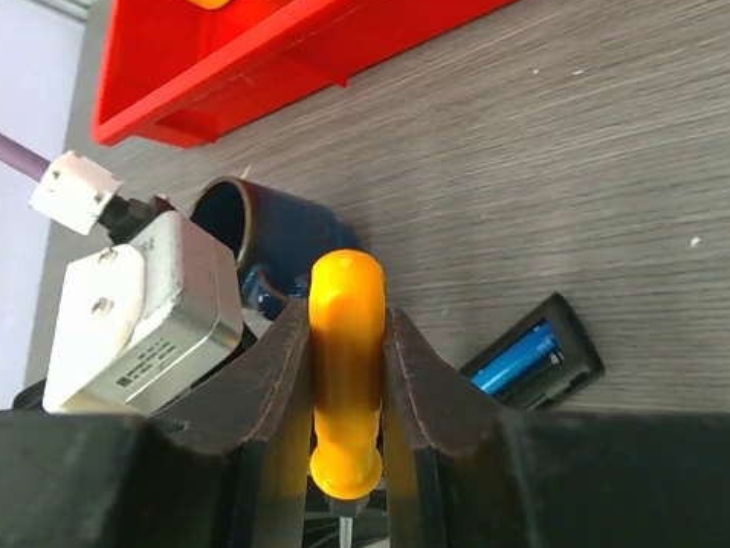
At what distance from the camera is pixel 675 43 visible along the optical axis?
228mm

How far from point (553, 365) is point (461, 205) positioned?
9.4cm

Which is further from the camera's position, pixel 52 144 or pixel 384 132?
pixel 52 144

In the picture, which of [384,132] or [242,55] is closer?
[242,55]

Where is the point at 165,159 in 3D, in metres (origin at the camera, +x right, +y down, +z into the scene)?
(-0.178, -0.103, 0.527)

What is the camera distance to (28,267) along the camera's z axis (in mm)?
737

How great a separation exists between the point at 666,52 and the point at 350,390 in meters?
0.192

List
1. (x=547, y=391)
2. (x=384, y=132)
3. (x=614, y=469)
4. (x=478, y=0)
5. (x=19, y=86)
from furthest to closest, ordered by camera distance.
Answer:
(x=19, y=86)
(x=384, y=132)
(x=478, y=0)
(x=547, y=391)
(x=614, y=469)

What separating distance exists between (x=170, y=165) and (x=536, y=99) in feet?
1.163

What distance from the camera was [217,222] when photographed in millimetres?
323

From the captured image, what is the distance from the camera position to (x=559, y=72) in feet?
0.860

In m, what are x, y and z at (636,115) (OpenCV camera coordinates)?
(0.108, -0.063, 0.235)

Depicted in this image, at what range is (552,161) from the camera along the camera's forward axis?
0.259 metres

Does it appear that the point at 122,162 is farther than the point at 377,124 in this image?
Yes

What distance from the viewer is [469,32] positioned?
0.991 ft

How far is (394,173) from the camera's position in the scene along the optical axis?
0.325m

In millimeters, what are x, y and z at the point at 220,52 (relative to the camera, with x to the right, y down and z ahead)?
(-80, -122, 322)

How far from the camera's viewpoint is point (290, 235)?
0.957 ft

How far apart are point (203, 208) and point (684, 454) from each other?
0.303 metres

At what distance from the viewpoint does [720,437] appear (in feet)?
0.112

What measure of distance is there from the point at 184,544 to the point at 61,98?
898 millimetres

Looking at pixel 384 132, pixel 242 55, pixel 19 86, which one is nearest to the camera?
pixel 242 55

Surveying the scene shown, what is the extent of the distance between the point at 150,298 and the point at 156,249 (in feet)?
0.049
